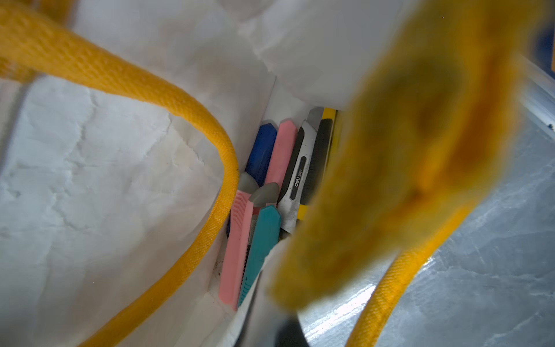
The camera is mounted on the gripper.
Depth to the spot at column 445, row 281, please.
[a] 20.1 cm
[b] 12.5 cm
a
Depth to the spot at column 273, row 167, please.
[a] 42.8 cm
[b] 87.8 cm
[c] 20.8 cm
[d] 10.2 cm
c
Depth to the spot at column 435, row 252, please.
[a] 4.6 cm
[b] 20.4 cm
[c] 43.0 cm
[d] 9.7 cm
b
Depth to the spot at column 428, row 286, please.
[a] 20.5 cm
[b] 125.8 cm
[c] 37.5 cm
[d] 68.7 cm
a
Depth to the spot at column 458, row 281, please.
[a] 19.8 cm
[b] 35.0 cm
a
